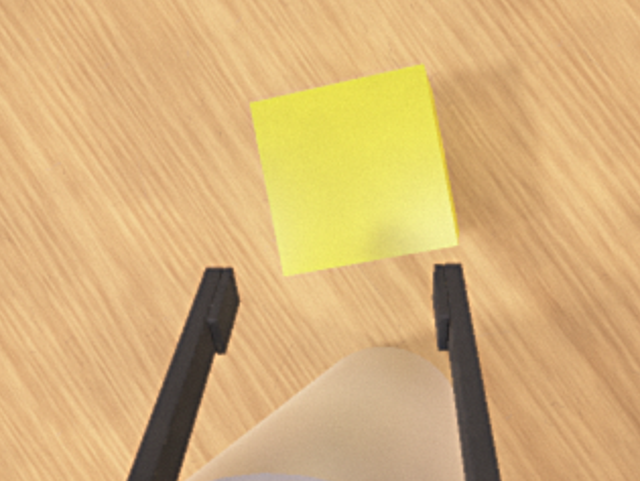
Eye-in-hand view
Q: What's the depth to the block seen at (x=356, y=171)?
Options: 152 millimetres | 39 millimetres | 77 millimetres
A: 152 millimetres
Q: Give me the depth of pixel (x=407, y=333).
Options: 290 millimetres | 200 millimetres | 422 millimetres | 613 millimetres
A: 200 millimetres
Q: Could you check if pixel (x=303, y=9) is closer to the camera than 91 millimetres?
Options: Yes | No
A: No
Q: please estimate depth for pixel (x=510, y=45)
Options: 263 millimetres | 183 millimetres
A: 183 millimetres
